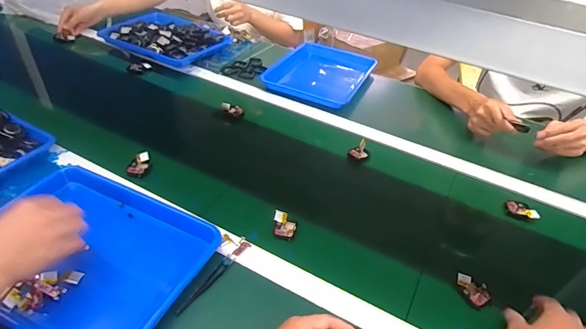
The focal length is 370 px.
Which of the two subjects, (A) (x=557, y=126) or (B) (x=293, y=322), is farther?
(A) (x=557, y=126)

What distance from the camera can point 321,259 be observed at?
614 millimetres

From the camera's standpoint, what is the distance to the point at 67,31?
1125mm

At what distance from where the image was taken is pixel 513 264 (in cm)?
103.8

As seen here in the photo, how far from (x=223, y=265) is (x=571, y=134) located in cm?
72.9

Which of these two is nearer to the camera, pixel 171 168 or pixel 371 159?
pixel 171 168

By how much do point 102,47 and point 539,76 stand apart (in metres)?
1.132

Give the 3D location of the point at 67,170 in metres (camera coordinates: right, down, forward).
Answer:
(-0.389, 0.012, 0.635)

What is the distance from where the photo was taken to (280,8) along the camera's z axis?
34.3 cm

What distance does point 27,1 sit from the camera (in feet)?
4.276

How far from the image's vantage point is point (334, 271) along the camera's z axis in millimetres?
613

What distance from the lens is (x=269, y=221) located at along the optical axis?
0.614 metres

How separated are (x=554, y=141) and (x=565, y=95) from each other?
305 mm

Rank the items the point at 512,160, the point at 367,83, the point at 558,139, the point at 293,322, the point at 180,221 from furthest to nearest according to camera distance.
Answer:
the point at 367,83, the point at 512,160, the point at 558,139, the point at 180,221, the point at 293,322

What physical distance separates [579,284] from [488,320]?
42.5cm

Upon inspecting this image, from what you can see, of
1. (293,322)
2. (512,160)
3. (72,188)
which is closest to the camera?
(293,322)

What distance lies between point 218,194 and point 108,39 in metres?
0.692

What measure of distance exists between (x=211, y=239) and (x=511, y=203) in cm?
55.6

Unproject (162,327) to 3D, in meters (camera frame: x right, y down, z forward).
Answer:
(-0.167, 0.209, 0.454)

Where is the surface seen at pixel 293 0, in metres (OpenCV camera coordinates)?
(0.001, -0.144, 0.335)

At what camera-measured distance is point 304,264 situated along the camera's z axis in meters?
0.605

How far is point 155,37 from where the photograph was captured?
3.437 feet

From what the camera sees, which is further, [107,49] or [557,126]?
[107,49]
